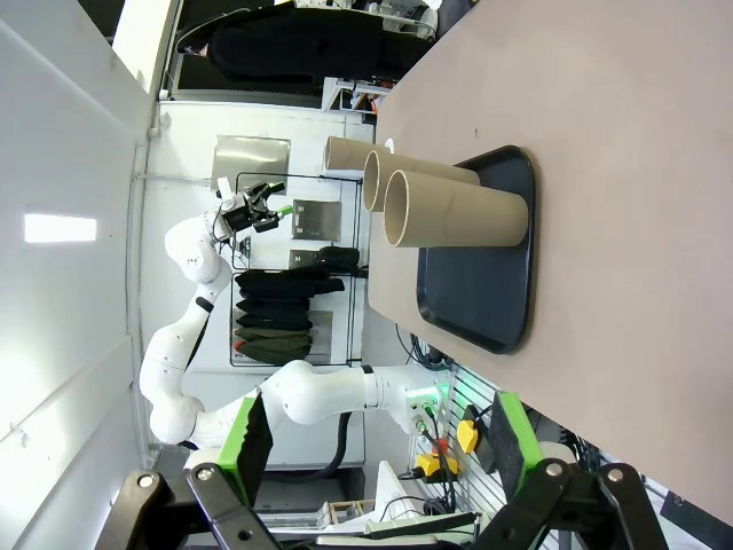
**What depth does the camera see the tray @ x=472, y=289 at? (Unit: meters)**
0.602 meters.

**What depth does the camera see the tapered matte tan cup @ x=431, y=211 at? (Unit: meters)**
0.420 meters.

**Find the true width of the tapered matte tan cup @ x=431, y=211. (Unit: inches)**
Something like 2.8 inches.

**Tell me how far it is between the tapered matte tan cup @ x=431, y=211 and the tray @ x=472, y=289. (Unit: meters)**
~0.218 meters

